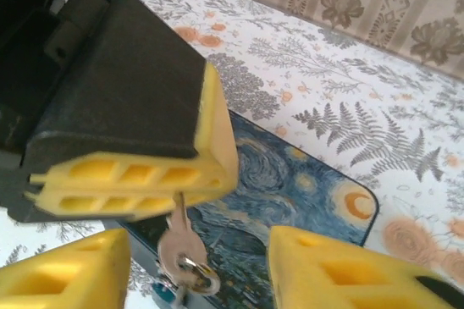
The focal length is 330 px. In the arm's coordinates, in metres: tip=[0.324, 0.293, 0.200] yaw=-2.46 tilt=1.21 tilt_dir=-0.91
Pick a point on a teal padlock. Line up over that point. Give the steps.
Teal padlock: pixel (168, 298)
Spot straight below the gripper: below the picture
Gap right in the picture ≈ -0.015 m
Gap up in the picture ≈ 0.029 m
Picture right, in the arm's axes = (cos(yaw), sin(yaw)) = (cos(-2.46), sin(-2.46)) = (-0.777, -0.630)
Picture up, in the arm's axes = (-sin(yaw), cos(yaw)) = (0.630, -0.777)
Move = gap right * picture right + gap up * picture up = -0.015 * (-0.777, -0.630) + 0.029 * (0.630, -0.777) = (0.030, -0.013) m
Goal = tip + move = (0.324, 0.293) + (0.030, -0.013) = (0.354, 0.280) m
Distance to move = sqrt(0.030^2 + (-0.013)^2) = 0.033 m
Already lined up (within 0.02 m)? 0.033 >= 0.02, so no
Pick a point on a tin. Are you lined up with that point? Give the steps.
Tin: pixel (295, 185)
Spot straight below the gripper: below the picture
Gap right in the picture ≈ 0.073 m
Gap up in the picture ≈ 0.087 m
Picture right, in the arm's axes = (cos(yaw), sin(yaw)) = (cos(-2.46), sin(-2.46)) = (-0.777, -0.630)
Picture up, in the arm's axes = (-sin(yaw), cos(yaw)) = (0.630, -0.777)
Move = gap right * picture right + gap up * picture up = 0.073 * (-0.777, -0.630) + 0.087 * (0.630, -0.777) = (-0.002, -0.114) m
Goal = tip + move = (0.324, 0.293) + (-0.002, -0.114) = (0.322, 0.179) m
Distance to move = sqrt((-0.002)^2 + (-0.114)^2) = 0.114 m
Lined up (within 0.02 m)? 0.114 >= 0.02, so no
